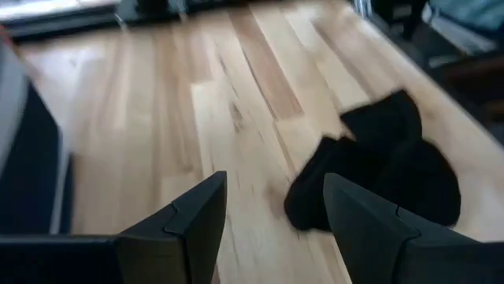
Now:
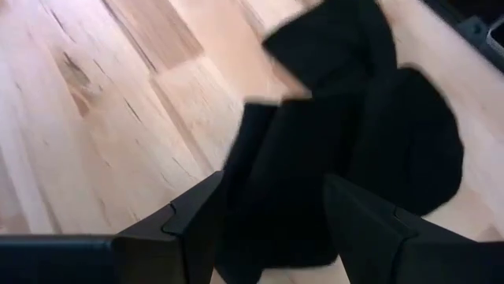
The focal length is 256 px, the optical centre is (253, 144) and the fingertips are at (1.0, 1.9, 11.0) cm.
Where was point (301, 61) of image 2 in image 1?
[361, 129]
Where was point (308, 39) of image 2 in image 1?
[368, 118]
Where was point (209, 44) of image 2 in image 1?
[307, 111]
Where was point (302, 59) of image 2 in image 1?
[362, 128]
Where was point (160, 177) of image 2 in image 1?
[268, 169]
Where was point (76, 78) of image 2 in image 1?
[237, 116]
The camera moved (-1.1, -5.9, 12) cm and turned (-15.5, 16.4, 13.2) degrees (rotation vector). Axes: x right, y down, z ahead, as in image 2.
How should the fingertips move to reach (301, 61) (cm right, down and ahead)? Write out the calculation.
In image 1: (361, 129)
Lens distortion: small
Without the rotation = (361, 129) rotated by (15.5, -16.4, -13.2) degrees = (272, 44)
Shift in x = 272 - 301 = -29 px
Pixels from centre = 272 - 253 = 19 px
Depth = (focal length * move right - pixels from centre * move ahead) / shift = (256 * (-1.1) - 19 * 12) / (-29) = (-281.6 - 228) / (-29) = -509.6 / (-29) = 17.6 cm
Right of the camera = (x - centre x) * depth / focal length = (301 - 253) * 17.6 / 256 = 3.3 cm
Down from the camera = (y - centre y) * depth / focal length = (61 - 144) * 17.6 / 256 = -5.7 cm
From the fingertips = (right, down, depth) - fingertips = (3.3, -5.7, 17.6) - (1.0, 1.9, 11.0) = (2.3, -7.6, 6.6) cm
Between the fingers? no
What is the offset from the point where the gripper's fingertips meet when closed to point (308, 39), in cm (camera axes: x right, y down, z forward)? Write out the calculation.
In image 1: (368, 118)
Lens distortion: small
Without the rotation = (368, 118) rotated by (15.5, -16.4, -13.2) degrees = (277, 32)
Shift in x = 277 - 308 = -31 px
Pixels from centre = 277 - 253 = 24 px
Depth = (focal length * move right - pixels from centre * move ahead) / shift = (256 * (-1.1) - 24 * 12) / (-31) = (-281.6 - 288) / (-31) = -569.6 / (-31) = 18.4 cm
Right of the camera = (x - centre x) * depth / focal length = (308 - 253) * 18.4 / 256 = 4.0 cm
Down from the camera = (y - centre y) * depth / focal length = (39 - 144) * 18.4 / 256 = -7.5 cm
From the fingertips = (right, down, depth) - fingertips = (4.0, -7.5, 18.4) - (1.0, 1.9, 11.0) = (3.0, -9.4, 7.4) cm
Between the fingers? no
